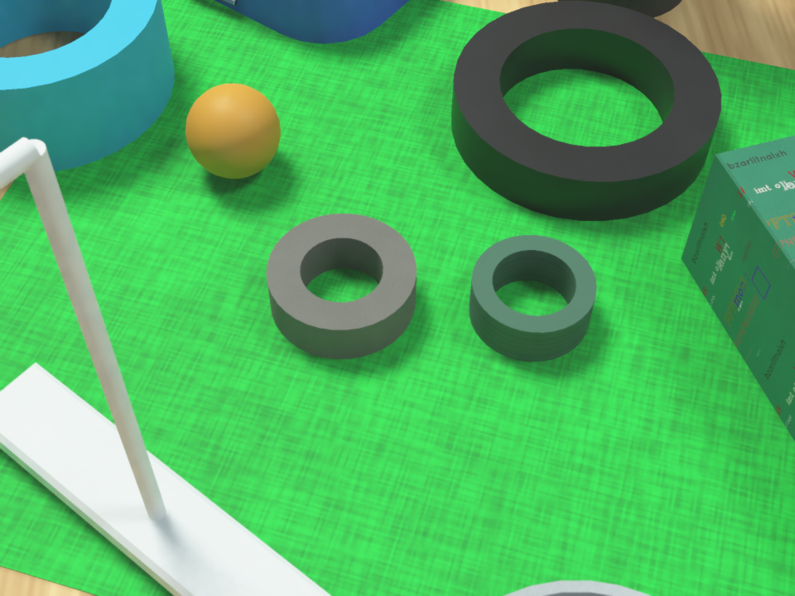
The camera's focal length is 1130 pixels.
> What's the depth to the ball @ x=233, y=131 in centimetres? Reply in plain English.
Roughly 45.8cm.
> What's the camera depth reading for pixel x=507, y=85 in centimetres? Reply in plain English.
About 51.9cm from the camera.
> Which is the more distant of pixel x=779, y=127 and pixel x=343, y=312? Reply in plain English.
It would be pixel x=779, y=127.
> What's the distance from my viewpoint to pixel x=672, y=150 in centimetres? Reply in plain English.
I'd estimate 46.8cm.
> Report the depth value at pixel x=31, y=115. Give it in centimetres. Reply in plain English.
Depth: 46.4cm.
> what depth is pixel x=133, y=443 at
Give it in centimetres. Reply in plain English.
It's about 33.7cm away.
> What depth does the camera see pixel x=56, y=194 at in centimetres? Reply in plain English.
Its depth is about 25.3cm.
